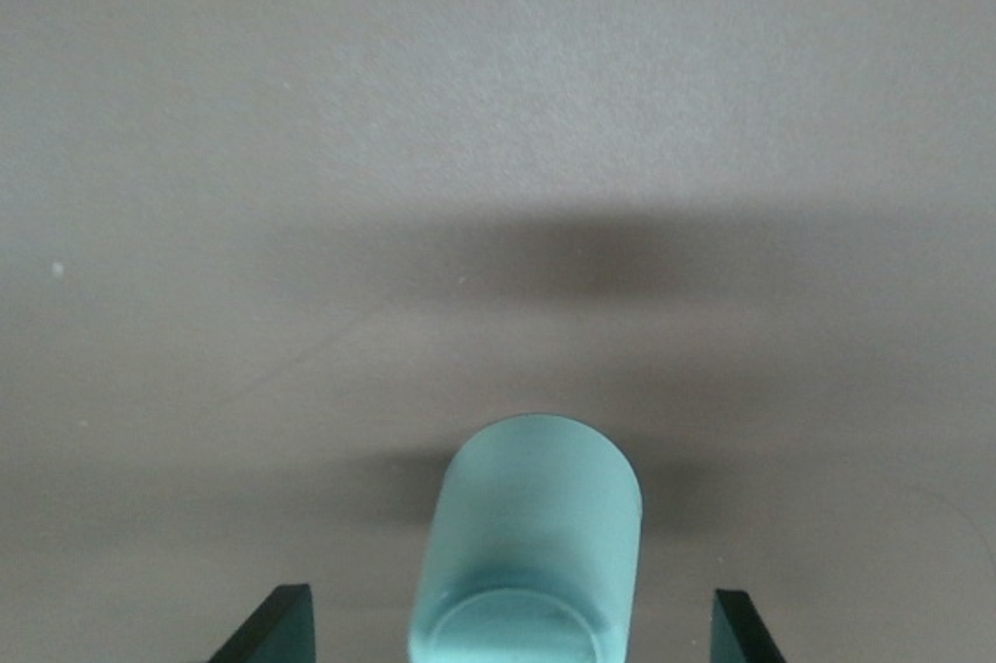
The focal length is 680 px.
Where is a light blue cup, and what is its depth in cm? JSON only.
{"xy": [519, 632], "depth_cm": 16.1}
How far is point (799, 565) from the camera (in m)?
0.249
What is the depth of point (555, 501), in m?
0.189
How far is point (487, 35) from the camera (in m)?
0.207
